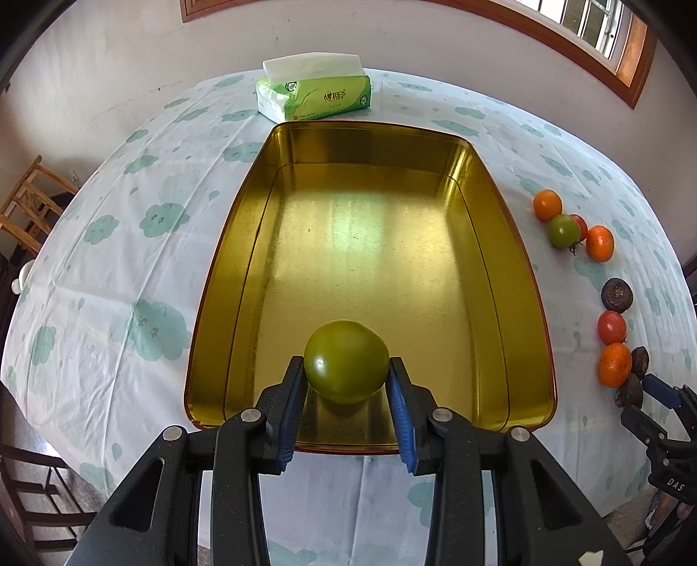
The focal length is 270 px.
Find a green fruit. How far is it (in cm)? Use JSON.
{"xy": [347, 358], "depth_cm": 10.4}
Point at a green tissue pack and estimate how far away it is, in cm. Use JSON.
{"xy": [308, 85], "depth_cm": 24.3}
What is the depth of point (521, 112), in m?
0.402
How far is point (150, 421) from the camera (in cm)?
12.5
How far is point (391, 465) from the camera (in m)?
0.125
